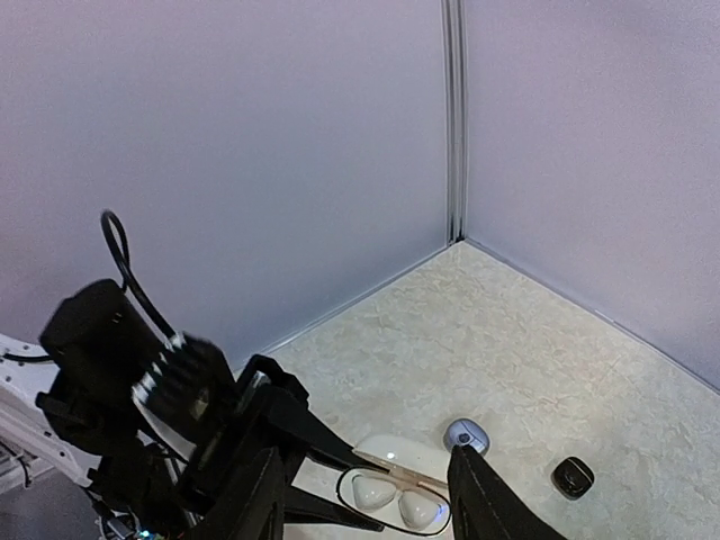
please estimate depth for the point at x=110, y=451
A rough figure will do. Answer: about 225 mm
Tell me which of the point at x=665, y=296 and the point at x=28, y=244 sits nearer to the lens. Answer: the point at x=28, y=244
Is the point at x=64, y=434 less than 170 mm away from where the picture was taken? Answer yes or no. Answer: no
